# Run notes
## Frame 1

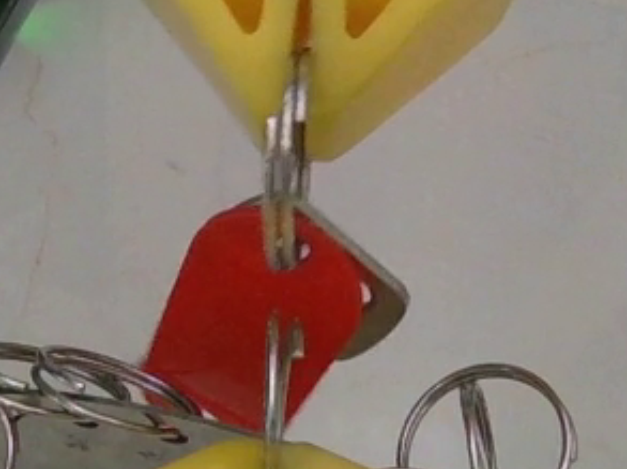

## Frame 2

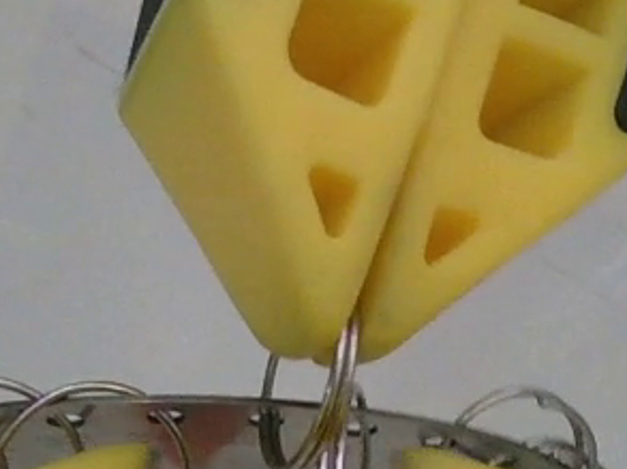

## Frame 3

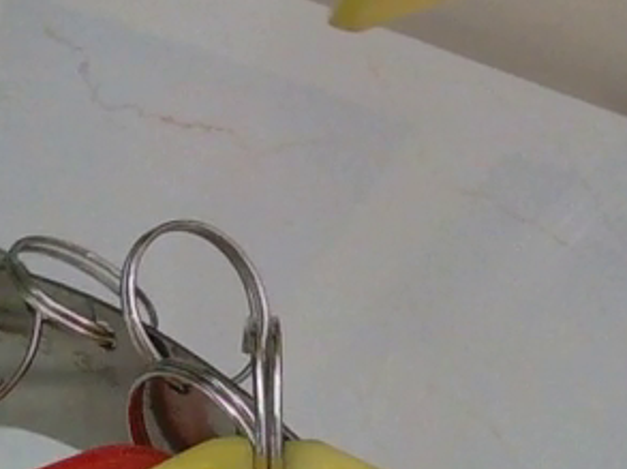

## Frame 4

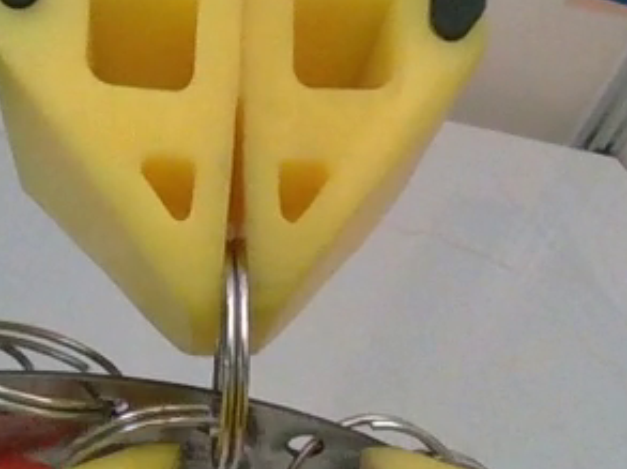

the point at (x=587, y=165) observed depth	80.9 centimetres.
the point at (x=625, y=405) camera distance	53.7 centimetres.
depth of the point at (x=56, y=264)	44.4 centimetres.
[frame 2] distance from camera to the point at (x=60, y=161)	41.6 centimetres.
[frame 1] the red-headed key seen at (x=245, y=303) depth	10.1 centimetres.
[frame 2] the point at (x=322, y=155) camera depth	7.5 centimetres.
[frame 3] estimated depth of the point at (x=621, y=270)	59.3 centimetres.
